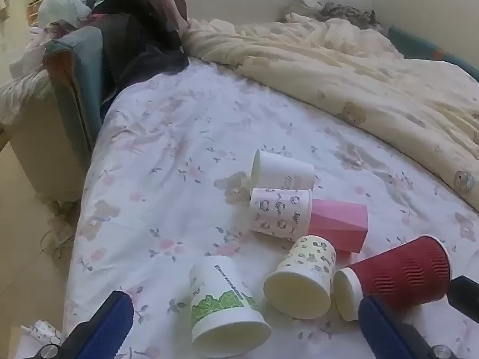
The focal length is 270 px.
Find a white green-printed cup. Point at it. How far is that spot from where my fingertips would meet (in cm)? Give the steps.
Where the fingertips would meet: at (244, 288), depth ≈ 13.1 cm
White green-printed cup: at (224, 309), depth ≈ 20.3 cm
Forward = object depth - fingertip depth = 20.3 - 13.1 = 7.2 cm
Right of the fingertips ≈ -1.6 cm
Down from the fingertips ≈ 3.7 cm
Total distance = √(forward² + right² + down²) = √(7.2² + (-1.6)² + 3.7²) = 8.3 cm
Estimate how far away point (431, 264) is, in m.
0.239
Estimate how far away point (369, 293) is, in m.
0.237
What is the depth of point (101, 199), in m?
0.336
